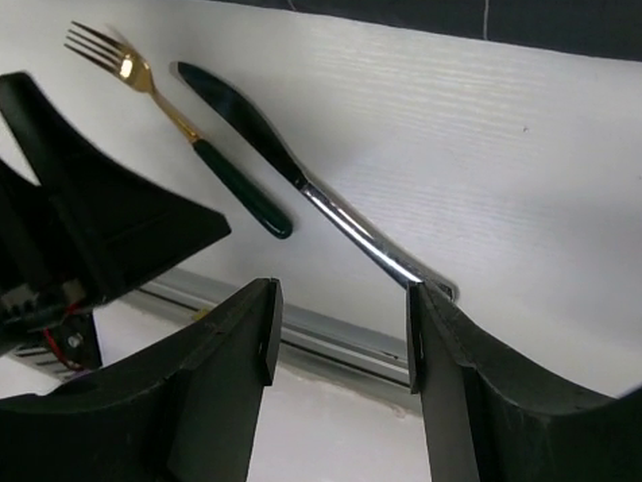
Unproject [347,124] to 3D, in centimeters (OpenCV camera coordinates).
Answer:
(1.4, -6.3, 28.5)

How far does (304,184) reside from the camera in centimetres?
31.0

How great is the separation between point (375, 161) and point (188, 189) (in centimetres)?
14.4

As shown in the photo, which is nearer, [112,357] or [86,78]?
[86,78]

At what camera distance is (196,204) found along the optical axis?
280mm

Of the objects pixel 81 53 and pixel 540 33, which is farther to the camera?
pixel 81 53

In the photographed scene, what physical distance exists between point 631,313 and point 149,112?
31.1 cm

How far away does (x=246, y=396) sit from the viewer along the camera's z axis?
0.121m

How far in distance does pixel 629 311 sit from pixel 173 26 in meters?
0.298

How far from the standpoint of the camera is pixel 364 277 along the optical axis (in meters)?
0.316

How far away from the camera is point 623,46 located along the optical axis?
0.648 feet

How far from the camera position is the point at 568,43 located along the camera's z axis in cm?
20.7

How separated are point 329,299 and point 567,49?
0.197 metres

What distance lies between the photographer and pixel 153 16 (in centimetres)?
32.7

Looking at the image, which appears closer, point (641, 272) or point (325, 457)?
point (641, 272)

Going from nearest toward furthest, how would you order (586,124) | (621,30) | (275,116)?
(621,30)
(586,124)
(275,116)

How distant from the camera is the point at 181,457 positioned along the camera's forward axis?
0.081m

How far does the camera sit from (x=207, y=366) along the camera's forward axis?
0.093 meters

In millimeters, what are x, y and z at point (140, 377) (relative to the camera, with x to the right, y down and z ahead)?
(-27, 21, 84)

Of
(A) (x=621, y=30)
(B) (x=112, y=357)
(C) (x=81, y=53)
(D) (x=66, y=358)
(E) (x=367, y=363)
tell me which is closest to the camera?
(A) (x=621, y=30)

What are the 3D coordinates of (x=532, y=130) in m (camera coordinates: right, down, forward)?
(0.098, -0.051, 0.237)

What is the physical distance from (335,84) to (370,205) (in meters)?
0.069

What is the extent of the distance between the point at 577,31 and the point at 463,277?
0.438 feet
